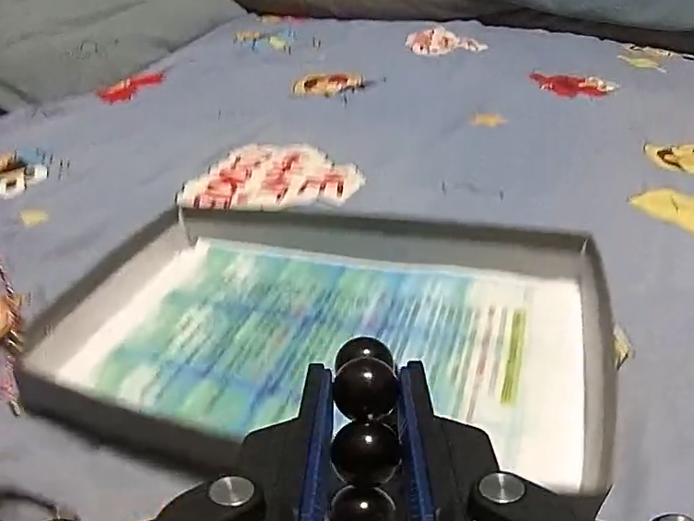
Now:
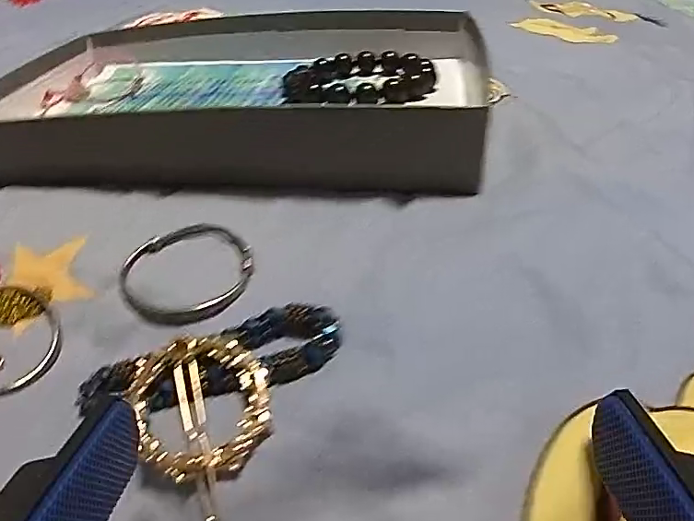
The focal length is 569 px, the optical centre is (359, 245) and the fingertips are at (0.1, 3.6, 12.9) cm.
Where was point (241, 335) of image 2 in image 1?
out of view
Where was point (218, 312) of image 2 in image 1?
out of view
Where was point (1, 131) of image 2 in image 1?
[99, 405]
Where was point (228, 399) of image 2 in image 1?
out of view
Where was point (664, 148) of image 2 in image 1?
out of view
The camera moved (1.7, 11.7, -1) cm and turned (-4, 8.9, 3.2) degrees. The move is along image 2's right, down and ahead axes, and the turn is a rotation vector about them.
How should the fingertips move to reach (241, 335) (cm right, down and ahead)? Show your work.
Match in image 1: out of view, so can't triangulate
Estimated depth ≈ 15.5 cm
Right of the camera = (x − centre x) × depth ÷ focal length = (241 − 359) × 15.5 ÷ 569 = -3.2 cm
Down from the camera = (y − centre y) × depth ÷ focal length = (335 − 245) × 15.5 ÷ 569 = 2.5 cm
Offset = (right, down, depth) − fingertips = (-3.2, 2.5, 15.5) − (0.1, 3.6, 12.9) = (-3.3, -1.1, 2.6) cm
Between the fingers? no
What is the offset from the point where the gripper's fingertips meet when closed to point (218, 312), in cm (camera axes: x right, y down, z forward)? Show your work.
Match in image 1: out of view, so can't triangulate
Estimated depth ≈ 17.2 cm
Right of the camera ≈ -4.4 cm
Down from the camera ≈ 2.1 cm
Offset = (right, down, depth) − fingertips = (-4.4, 2.1, 17.2) − (0.1, 3.6, 12.9) = (-4.5, -1.5, 4.3) cm
Between the fingers? no
